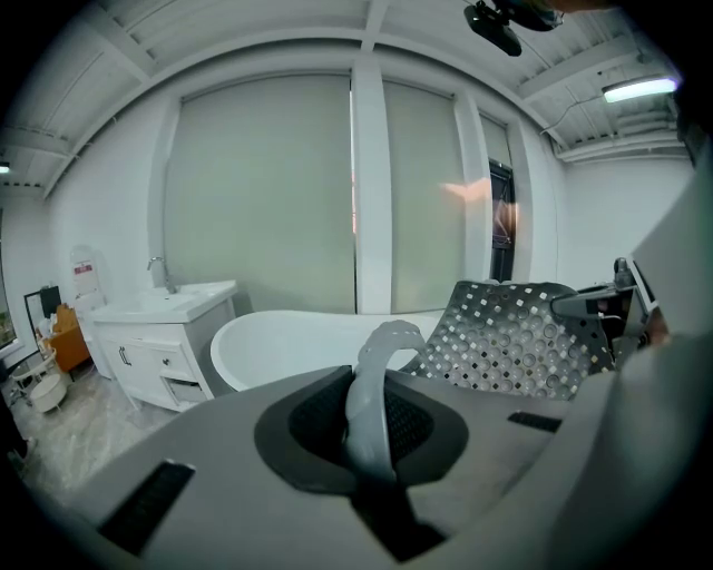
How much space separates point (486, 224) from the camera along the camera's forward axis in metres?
1.15

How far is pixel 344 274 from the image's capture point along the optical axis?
1241mm

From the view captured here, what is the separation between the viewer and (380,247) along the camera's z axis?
108.4 centimetres

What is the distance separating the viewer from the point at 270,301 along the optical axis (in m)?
1.18

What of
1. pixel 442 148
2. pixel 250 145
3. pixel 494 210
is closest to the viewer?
pixel 250 145

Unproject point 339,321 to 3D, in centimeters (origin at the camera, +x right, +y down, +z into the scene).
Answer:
(-11.3, 23.5, 109.0)

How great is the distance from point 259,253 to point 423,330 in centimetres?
125.8

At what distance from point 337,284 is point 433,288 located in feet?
2.75

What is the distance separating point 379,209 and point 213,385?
1.40m

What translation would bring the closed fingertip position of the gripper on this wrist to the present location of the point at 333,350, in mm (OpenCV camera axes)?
(-151, 352, 902)

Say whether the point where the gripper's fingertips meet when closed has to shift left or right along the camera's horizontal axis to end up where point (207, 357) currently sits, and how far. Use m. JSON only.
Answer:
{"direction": "left", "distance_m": 0.755}

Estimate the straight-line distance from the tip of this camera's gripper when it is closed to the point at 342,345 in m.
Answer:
0.99

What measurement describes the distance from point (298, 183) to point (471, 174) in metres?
1.45

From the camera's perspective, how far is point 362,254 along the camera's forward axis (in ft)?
3.52

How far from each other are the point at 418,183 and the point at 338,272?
953mm

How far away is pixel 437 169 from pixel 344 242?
1.01 m

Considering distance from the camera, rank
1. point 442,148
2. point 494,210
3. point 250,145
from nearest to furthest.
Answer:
point 250,145
point 442,148
point 494,210

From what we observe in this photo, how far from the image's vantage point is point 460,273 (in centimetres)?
142.0

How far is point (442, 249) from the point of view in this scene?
133.7 centimetres

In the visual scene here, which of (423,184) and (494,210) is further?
(494,210)

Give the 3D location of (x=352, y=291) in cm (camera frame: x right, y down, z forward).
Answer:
(-3.0, 4.4, 128.0)

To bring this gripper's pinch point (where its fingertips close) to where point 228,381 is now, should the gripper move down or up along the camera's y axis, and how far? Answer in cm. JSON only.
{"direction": "down", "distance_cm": 22.7}

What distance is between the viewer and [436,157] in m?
1.15

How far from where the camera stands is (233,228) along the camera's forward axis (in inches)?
40.35

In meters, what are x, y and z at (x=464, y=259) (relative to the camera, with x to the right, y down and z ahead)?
(0.991, -0.236, 1.397)

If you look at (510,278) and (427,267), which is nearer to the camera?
(427,267)

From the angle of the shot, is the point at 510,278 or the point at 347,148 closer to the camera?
the point at 347,148
